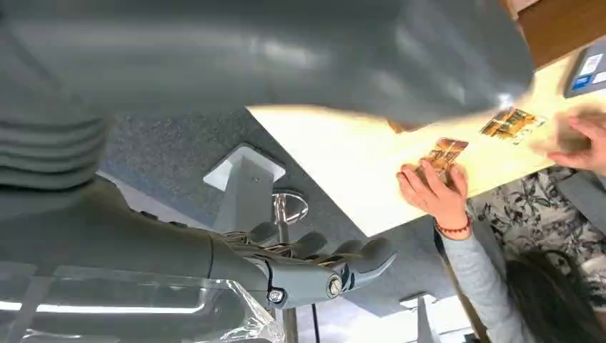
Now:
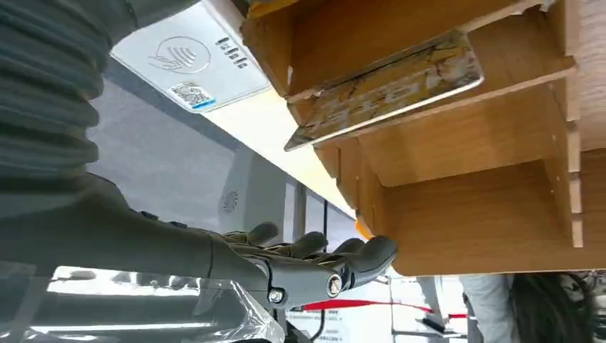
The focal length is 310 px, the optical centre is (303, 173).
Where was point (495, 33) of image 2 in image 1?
out of view
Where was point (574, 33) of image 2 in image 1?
out of view
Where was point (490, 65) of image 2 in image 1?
out of view
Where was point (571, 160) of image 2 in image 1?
out of view
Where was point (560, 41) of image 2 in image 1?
out of view
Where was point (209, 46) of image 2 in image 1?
out of view
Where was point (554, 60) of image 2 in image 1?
out of view
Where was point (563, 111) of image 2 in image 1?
out of view
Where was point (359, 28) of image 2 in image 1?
out of view
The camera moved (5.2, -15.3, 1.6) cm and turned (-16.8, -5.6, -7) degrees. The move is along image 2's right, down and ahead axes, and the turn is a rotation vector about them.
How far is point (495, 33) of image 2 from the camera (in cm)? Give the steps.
Same point in image 1: out of view, so can't triangulate
Depth: about 11.7 cm
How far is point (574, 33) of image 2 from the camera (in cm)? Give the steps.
Same point in image 1: out of view, so can't triangulate
Depth: about 9.3 cm
